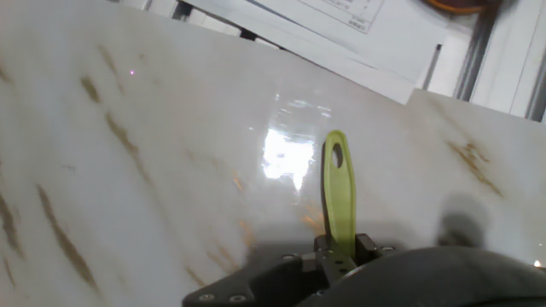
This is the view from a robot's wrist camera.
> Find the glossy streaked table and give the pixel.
(128,170)
